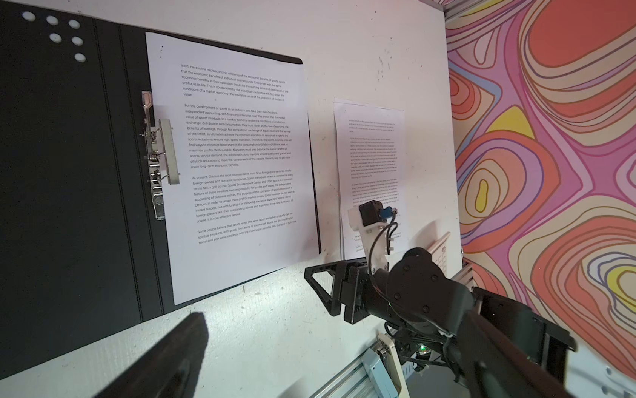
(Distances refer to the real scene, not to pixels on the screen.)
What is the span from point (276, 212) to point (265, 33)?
25.0 cm

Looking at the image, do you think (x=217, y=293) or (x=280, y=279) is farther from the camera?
(x=280, y=279)

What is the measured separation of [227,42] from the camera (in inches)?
13.36

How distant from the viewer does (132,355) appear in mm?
300

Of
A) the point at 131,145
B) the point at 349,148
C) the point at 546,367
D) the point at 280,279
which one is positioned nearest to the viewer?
the point at 546,367

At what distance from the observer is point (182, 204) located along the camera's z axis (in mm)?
317

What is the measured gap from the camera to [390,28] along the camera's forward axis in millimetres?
539

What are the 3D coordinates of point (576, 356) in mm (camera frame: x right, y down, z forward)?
(247, 140, 239)

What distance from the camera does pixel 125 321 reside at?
0.954 feet

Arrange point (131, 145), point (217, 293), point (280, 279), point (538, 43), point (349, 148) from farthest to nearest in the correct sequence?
point (538, 43) → point (349, 148) → point (280, 279) → point (217, 293) → point (131, 145)

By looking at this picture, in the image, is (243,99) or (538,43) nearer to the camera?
(243,99)

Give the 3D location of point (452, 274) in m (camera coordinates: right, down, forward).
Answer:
(0.390, 0.203, 0.731)

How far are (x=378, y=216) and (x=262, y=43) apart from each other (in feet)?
0.95

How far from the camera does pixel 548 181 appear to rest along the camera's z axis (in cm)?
61.1

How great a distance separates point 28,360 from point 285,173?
0.31 meters

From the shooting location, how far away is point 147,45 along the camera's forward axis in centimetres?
28.7

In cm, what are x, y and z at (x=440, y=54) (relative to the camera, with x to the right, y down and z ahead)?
(33.6, -37.0, 66.2)

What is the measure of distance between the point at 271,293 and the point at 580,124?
747 mm

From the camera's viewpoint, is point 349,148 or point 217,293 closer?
point 217,293

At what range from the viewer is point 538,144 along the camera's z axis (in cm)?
61.3

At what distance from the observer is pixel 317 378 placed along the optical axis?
1.493 feet

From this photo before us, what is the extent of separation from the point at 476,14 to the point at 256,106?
2.324ft

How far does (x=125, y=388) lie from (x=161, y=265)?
27.9 centimetres
